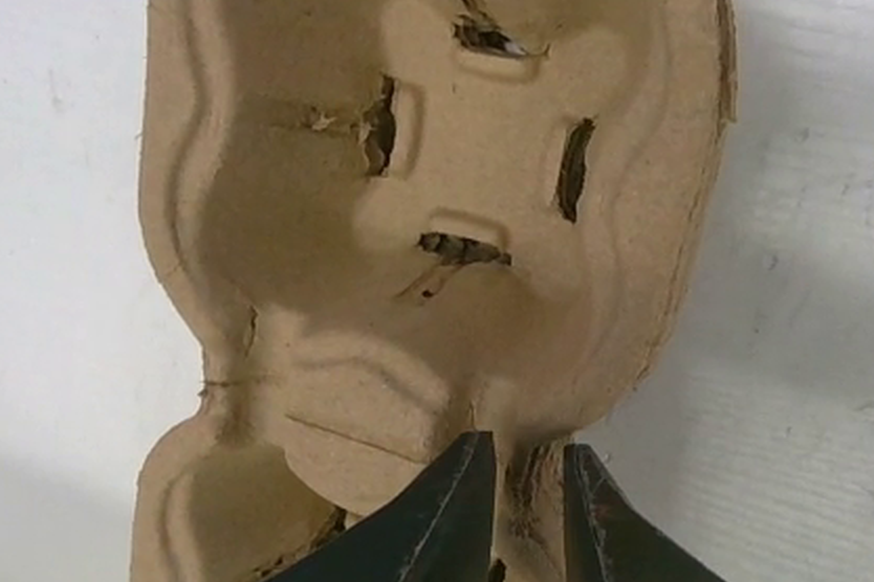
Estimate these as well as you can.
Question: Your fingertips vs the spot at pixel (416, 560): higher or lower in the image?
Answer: higher

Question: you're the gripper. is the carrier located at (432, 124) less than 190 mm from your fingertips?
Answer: yes

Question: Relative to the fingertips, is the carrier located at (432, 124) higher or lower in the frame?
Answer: higher

